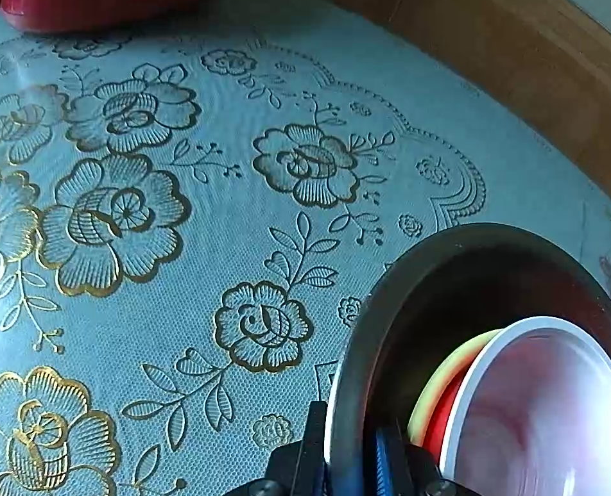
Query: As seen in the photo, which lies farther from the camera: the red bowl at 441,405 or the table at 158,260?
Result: table
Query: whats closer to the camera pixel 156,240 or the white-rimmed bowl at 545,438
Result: white-rimmed bowl at 545,438
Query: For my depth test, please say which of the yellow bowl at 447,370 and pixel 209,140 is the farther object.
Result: pixel 209,140
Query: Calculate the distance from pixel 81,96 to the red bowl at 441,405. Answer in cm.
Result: 36.1
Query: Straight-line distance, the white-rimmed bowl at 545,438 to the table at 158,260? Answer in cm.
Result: 23.0
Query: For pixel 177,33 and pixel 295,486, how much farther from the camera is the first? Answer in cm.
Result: 31.1
